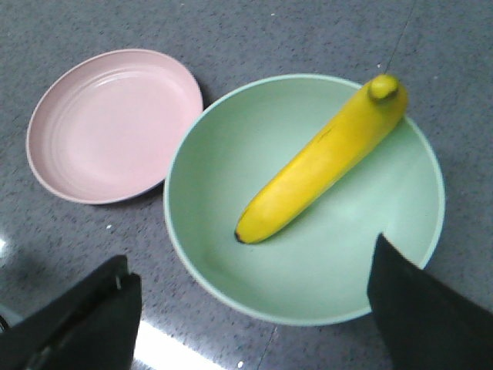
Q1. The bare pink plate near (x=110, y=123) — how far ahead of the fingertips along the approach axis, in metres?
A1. roughly 0.325 m

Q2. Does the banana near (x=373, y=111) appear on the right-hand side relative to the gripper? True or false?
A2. true

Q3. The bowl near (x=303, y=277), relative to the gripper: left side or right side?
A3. right

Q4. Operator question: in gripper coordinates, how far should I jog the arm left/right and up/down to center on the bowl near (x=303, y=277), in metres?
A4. right: 0.043 m, down: 0.110 m

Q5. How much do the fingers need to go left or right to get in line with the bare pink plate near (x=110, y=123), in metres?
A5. left: 0.157 m

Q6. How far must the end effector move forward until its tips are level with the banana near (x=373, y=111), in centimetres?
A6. roughly 15.6 cm

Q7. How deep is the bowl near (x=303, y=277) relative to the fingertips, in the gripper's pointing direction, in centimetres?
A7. roughly 15.6 cm

